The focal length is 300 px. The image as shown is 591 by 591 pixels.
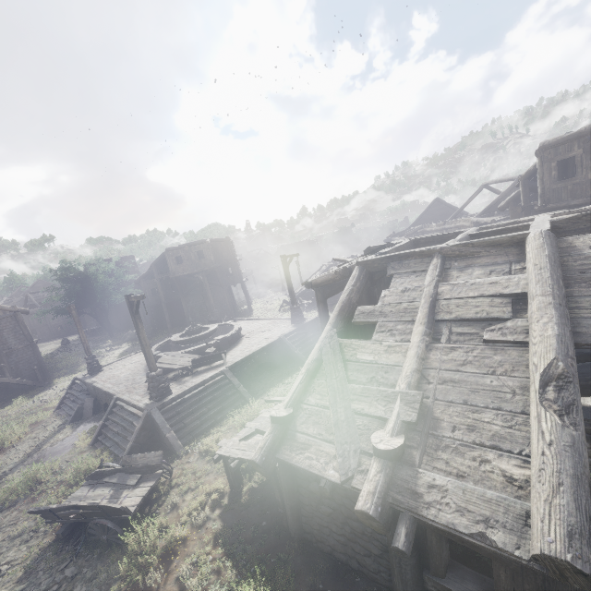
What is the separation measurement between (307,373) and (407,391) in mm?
2492

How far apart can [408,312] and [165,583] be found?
837 centimetres

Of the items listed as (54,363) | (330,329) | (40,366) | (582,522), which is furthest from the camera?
(54,363)

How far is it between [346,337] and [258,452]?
3858 mm

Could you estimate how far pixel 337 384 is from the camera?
645cm

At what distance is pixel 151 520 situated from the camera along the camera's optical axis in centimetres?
801

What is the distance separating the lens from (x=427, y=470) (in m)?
4.51

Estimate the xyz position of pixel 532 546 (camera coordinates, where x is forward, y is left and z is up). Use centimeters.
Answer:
(329, -263, -279)

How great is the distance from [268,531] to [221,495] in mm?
2162

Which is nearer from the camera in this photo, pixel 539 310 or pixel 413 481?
pixel 413 481

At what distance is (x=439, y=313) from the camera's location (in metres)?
6.57

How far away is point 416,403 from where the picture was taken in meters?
5.22

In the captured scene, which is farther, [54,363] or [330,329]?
[54,363]

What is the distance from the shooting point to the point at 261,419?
10.0 m

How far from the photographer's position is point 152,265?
3384cm

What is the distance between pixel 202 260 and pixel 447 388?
101ft

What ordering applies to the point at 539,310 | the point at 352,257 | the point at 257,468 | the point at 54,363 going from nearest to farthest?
the point at 539,310
the point at 257,468
the point at 54,363
the point at 352,257

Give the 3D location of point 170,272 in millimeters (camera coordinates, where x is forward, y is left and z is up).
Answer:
(32219, 13643, 2467)

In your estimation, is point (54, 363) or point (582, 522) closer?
point (582, 522)

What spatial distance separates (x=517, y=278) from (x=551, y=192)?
12.5 meters

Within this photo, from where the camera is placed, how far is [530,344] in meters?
4.97

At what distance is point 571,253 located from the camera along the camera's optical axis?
19.6 ft

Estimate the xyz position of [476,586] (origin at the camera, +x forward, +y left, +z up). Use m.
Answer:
(4.76, -2.91, -4.69)
